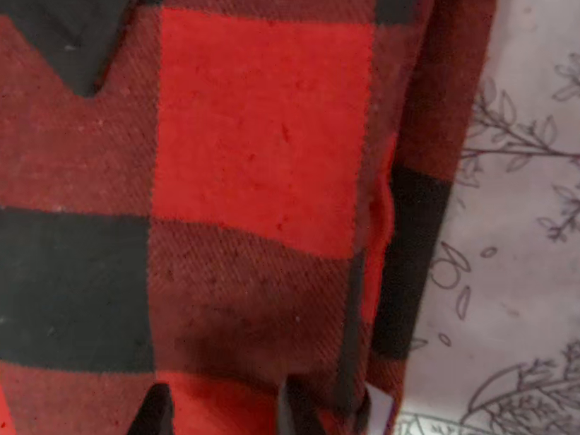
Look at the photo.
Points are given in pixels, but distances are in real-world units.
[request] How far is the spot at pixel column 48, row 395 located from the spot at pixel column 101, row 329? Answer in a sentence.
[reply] The distance from the spot at pixel column 48, row 395 to the spot at pixel column 101, row 329 is 27 mm.
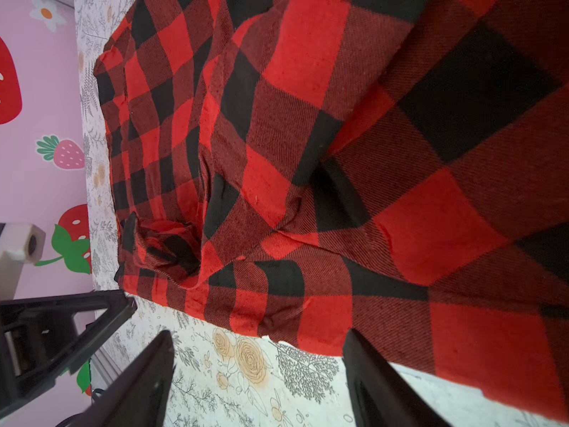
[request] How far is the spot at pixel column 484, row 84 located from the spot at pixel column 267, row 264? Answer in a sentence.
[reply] The distance from the spot at pixel column 484, row 84 to the spot at pixel column 267, row 264 is 143 mm.
